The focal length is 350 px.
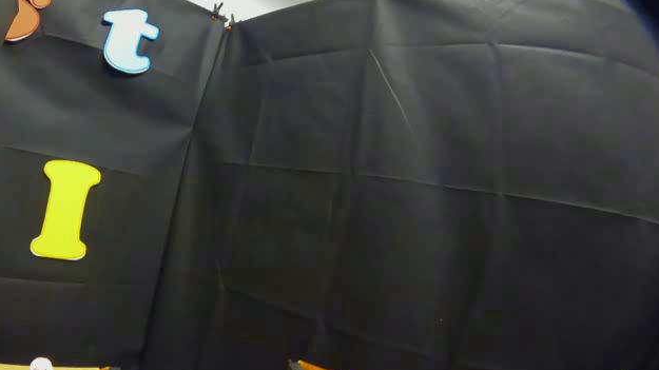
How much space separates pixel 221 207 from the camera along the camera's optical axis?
3.336 ft

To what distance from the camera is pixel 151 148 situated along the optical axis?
1026 millimetres

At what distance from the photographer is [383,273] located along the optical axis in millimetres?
699

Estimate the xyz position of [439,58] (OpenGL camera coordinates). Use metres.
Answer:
(0.284, 0.328, -0.726)

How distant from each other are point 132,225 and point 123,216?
0.162 feet

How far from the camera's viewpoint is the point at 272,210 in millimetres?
904

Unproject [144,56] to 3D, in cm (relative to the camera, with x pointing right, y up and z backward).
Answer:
(-57.9, 52.4, -96.0)

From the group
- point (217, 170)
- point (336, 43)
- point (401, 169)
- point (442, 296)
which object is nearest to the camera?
point (442, 296)

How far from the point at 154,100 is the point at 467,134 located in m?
0.961

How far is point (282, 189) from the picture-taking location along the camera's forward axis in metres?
0.903

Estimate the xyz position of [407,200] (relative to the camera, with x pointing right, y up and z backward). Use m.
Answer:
(0.169, -0.034, -0.711)

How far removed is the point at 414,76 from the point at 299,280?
618 mm

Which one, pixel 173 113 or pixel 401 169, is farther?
pixel 173 113

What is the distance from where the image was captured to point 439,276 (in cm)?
63.7

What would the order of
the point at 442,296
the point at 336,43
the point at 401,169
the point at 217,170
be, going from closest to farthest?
1. the point at 442,296
2. the point at 401,169
3. the point at 336,43
4. the point at 217,170

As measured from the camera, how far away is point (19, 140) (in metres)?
0.624

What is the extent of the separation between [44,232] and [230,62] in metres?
0.941

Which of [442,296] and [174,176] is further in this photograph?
[174,176]

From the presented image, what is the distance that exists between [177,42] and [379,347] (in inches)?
49.41

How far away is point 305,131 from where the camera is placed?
0.902 m

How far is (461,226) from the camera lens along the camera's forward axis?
640 mm

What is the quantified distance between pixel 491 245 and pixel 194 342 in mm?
955

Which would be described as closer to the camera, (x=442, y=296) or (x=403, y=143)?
(x=442, y=296)
